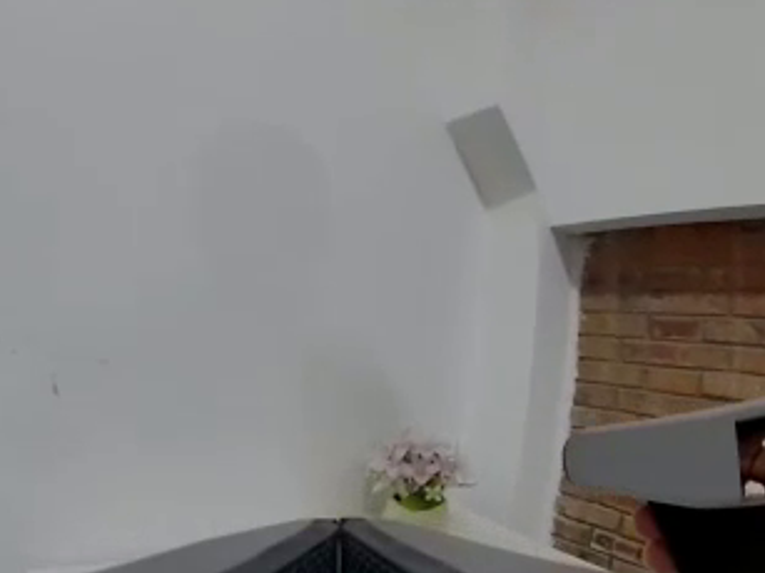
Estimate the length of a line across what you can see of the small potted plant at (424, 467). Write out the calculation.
Actual size ≈ 14.4 cm
Edges: (388, 497), (450, 447)
Size in the image = √((450 - 388)² + (497 - 447)²) = 80 px
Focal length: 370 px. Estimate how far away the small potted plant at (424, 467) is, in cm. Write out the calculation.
Depth = focal length × actual size / size in the image = 370 × 14.4 / 80 = 66.6 cm
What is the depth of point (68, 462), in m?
0.437
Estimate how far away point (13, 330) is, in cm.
40.2
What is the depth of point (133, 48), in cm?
46.7
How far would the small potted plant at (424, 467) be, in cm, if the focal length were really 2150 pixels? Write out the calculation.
Depth = focal length × actual size / size in the image = 2150 × 14.4 / 80 = 387.0 cm
